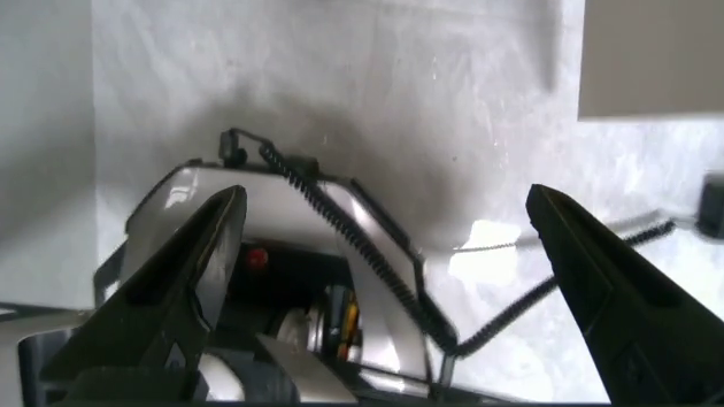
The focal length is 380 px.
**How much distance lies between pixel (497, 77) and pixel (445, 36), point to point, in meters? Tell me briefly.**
About 0.115m, straight-line.

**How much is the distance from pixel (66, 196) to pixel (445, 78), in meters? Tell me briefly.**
Roughly 0.769m in a straight line.

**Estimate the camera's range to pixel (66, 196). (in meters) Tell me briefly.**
Depth: 0.742m.

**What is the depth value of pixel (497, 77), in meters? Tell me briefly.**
About 0.652m.

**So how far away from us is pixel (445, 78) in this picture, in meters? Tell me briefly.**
About 0.660m from the camera.

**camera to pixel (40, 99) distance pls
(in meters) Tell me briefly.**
Somewhere near 0.661m.

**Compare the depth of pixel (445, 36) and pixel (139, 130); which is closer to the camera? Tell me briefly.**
Going with pixel (445, 36).

